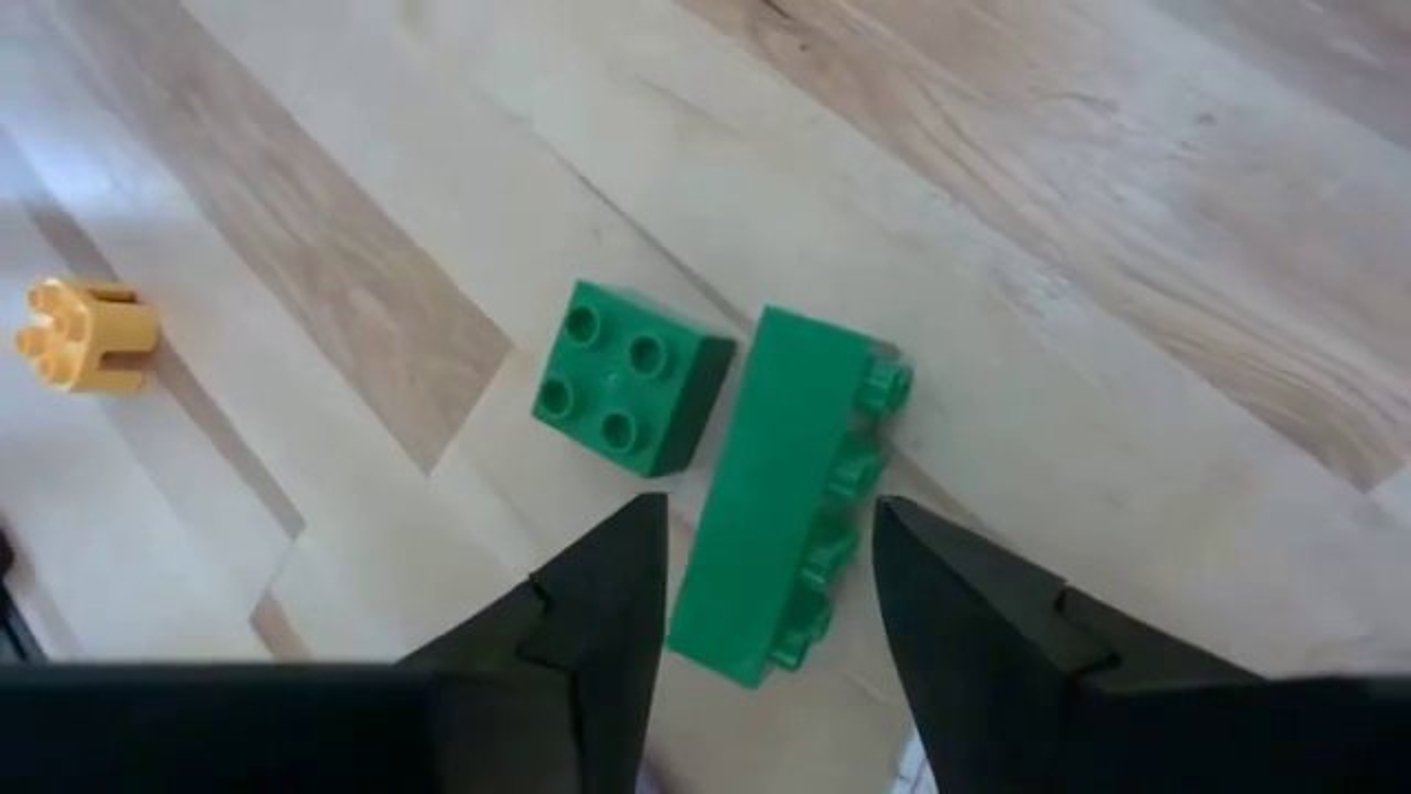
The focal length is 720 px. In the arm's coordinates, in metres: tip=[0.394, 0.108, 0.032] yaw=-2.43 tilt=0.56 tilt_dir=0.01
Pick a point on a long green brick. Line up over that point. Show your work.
Long green brick: pixel (785, 530)
Going straight down, the gripper lands at: (799, 509)
Error right in the image ≈ -0.003 m
Error up in the image ≈ -0.004 m
Image right, in the arm's axes = (cos(yaw), sin(yaw)) = (cos(-2.43), sin(-2.43)) = (-0.757, -0.653)
Image up, in the arm's axes = (-sin(yaw), cos(yaw)) = (0.653, -0.757)
Move = error right × image right + error up × image up = -0.003 × (-0.757, -0.653) + (-0.004) × (0.653, -0.757) = (0.000, 0.005) m
Target = tip + move = (0.394, 0.108) + (0.000, 0.005) = (0.394, 0.113) m
Length of the move = √(0.000² + 0.005²) = 0.005 m
Lined up already (within 0.02 m)? 0.005 < 0.02, so yes
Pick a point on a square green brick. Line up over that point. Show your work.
Square green brick: pixel (629, 380)
Going straight down, the gripper lands at: (799, 509)
Error right in the image ≈ -0.039 m
Error up in the image ≈ 0.022 m
Image right, in the arm's axes = (cos(yaw), sin(yaw)) = (cos(-2.43), sin(-2.43)) = (-0.757, -0.653)
Image up, in the arm's axes = (-sin(yaw), cos(yaw)) = (0.653, -0.757)
Move = error right × image right + error up × image up = -0.039 × (-0.757, -0.653) + 0.022 × (0.653, -0.757) = (0.044, 0.009) m
Target = tip + move = (0.394, 0.108) + (0.044, 0.009) = (0.438, 0.117) m
Length of the move = √(0.044² + 0.009²) = 0.045 m
Lined up already (within 0.02 m)? 0.045 ≥ 0.02, so no
